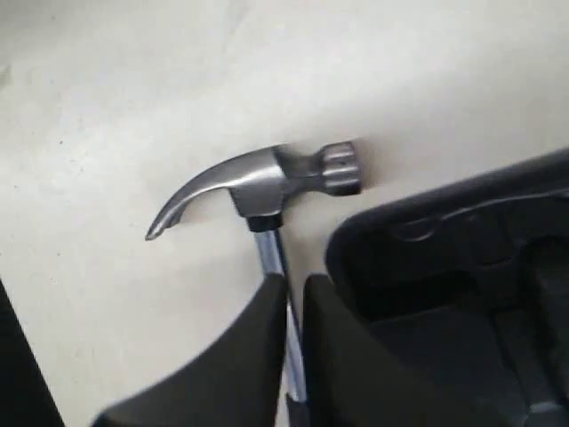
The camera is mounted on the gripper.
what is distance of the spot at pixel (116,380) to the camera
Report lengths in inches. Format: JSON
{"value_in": 9}

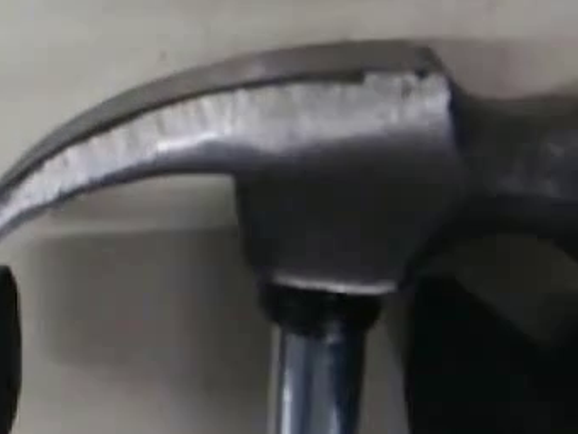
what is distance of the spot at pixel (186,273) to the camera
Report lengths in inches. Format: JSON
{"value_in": 5}

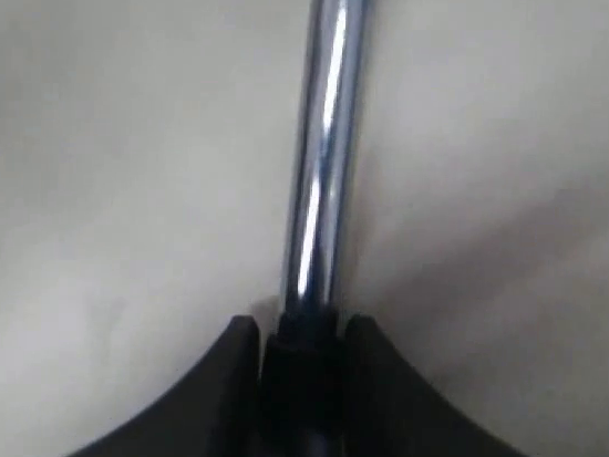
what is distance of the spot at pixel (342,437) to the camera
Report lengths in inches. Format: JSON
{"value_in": 3}

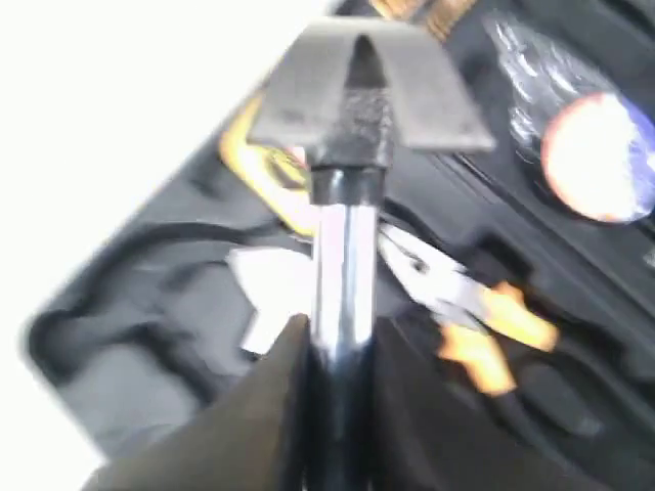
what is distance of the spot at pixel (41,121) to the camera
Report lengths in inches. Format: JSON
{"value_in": 11}

